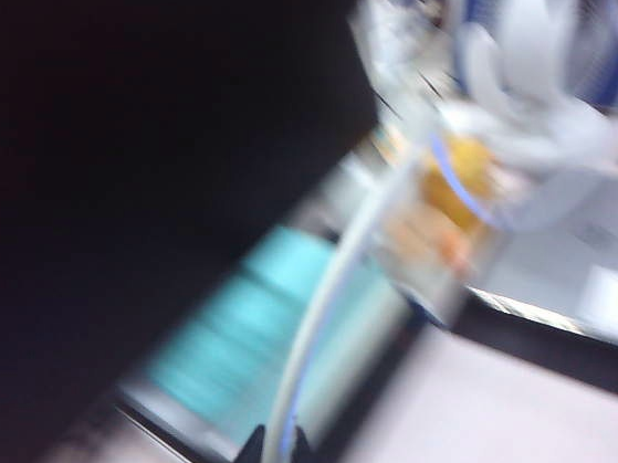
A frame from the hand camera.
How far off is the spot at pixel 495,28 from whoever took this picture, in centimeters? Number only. 74.1
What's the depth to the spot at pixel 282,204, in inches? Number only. 19.7
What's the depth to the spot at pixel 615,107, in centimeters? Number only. 92.4
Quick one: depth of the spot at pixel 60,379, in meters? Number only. 0.340
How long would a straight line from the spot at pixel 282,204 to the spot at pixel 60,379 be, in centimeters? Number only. 24.7
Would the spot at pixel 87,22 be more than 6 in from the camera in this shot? yes
